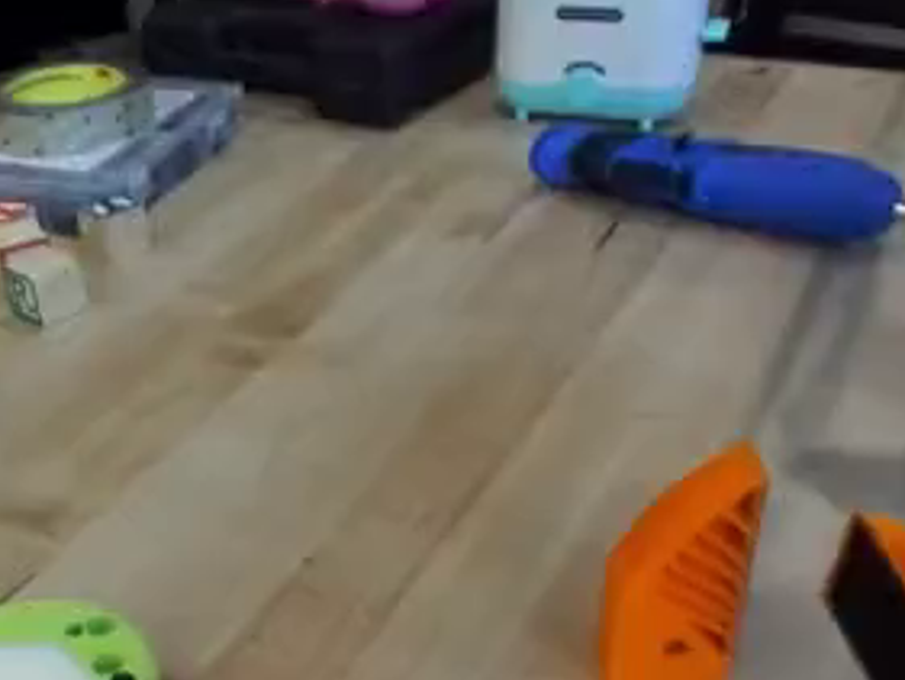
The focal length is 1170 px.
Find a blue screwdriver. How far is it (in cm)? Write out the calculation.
Position in the image: (719, 178)
Edge pixels: (713, 223), (724, 140)
Apparent span = sqrt((724 - 713)^2 + (223 - 140)^2) = 84 px
Real span: about 4.5 cm
Distance from the camera = focal length * real span / apparent span = 1170 * 4.5 / 84 = 62.7 cm
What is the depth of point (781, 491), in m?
0.468
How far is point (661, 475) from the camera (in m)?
0.481
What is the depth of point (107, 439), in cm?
53.1
